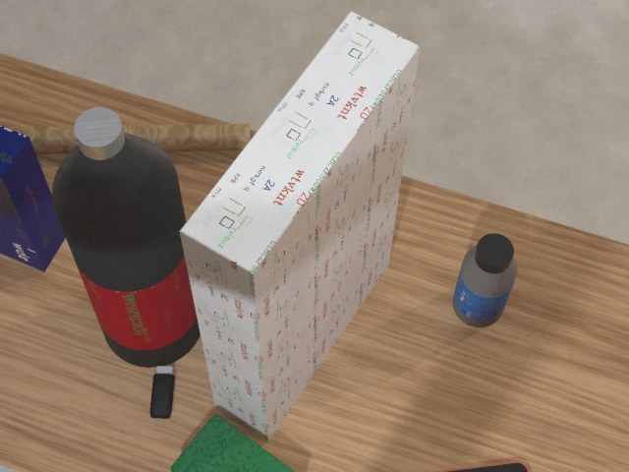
Q: Could you estimate how far the point at [585, 299] is from the camera?
A: 1047 millimetres.
Q: How much distance lies between the bottle at [485, 281] and the point at [115, 364], point to point?
A: 321 millimetres.
Q: From the camera's point of view, which is nearer: the bottle at [485, 281] or the box at [302, 224]?
A: The box.
Q: Please estimate how far the plug at [162, 392] lies from the box at [302, 224].
A: 316 millimetres.
Q: hey which is further back, the point at [167, 39] or the plug at [162, 392]
A: The point at [167, 39].
Q: How much deeper does the point at [87, 16] sit in the image than the point at [115, 364]?
A: 980 millimetres.
